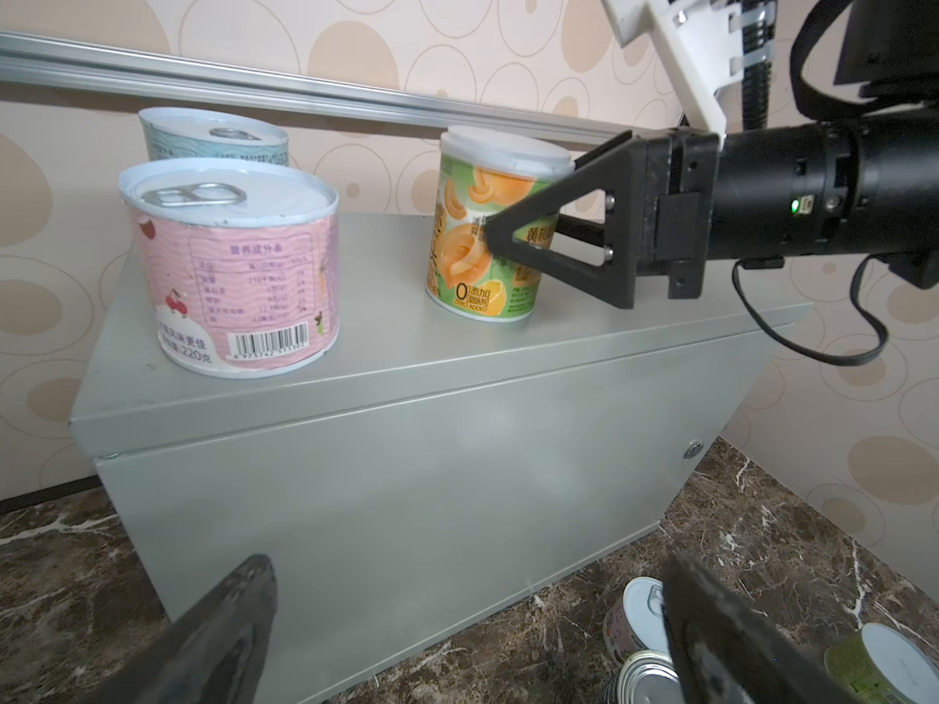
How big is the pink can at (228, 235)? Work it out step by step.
Real size ≈ 9.2 cm
Opposite edges: (228, 159), (229, 377)
Size in the image = √((229 - 228)² + (377 - 159)²) = 218 px
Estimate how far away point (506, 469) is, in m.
0.28
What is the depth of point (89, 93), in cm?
33.8
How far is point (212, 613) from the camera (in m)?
0.07
